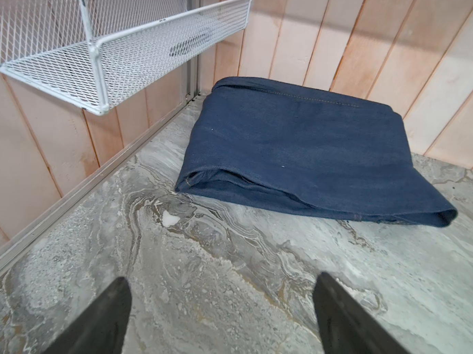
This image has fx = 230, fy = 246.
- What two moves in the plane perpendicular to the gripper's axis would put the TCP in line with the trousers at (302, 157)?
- right: 111 millimeters and down: 61 millimeters
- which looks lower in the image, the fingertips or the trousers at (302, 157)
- the fingertips
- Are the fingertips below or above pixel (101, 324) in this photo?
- above
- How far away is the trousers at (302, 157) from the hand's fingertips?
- 255 millimeters
